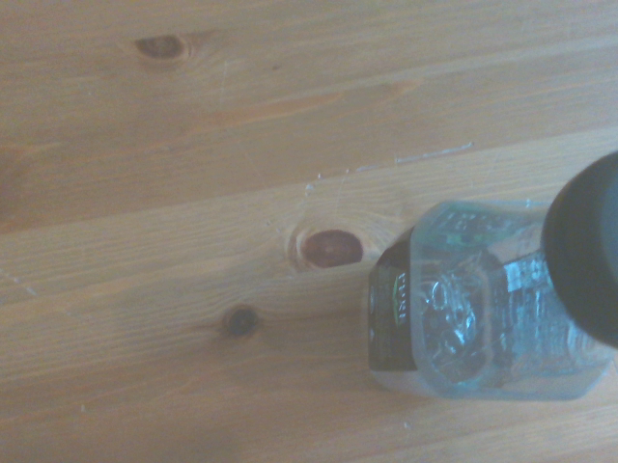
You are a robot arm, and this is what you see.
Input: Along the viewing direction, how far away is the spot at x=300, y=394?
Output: Around 28 cm.
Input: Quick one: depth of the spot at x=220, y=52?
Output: Depth: 32 cm.
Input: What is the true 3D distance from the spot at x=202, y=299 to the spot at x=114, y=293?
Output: About 4 cm.
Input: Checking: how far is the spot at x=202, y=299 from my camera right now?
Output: It's 30 cm away.
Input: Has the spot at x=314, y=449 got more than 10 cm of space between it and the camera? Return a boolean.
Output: true
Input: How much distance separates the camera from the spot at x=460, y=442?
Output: That's 28 cm.
